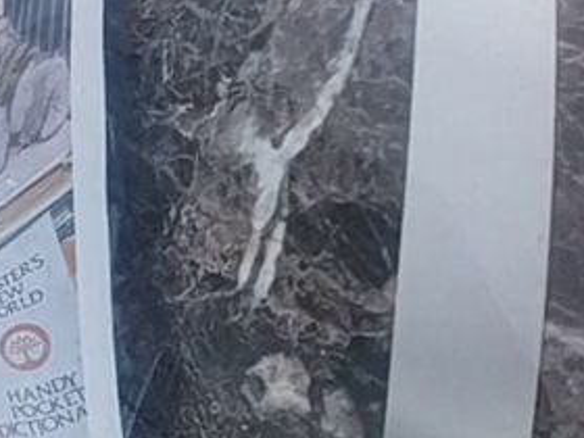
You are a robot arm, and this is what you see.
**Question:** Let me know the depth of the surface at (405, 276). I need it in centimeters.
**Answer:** 11.7

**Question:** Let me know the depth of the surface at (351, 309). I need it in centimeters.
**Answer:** 12.3

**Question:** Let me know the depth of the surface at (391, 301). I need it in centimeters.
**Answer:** 11.8

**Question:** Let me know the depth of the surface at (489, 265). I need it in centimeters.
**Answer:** 10.7

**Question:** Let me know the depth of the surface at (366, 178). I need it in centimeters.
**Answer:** 12.4

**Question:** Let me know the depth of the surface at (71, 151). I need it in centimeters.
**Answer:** 17.4

